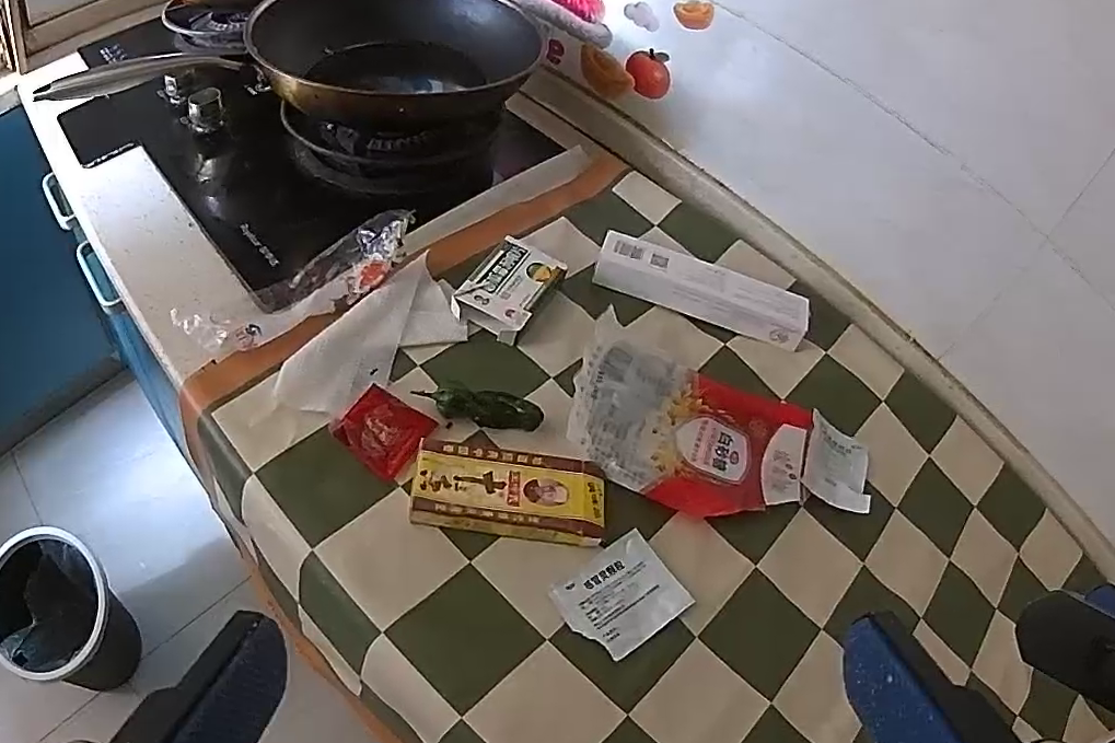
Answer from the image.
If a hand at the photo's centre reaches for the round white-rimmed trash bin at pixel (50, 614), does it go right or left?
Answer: left
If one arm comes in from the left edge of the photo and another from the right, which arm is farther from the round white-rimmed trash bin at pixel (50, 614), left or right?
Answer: right
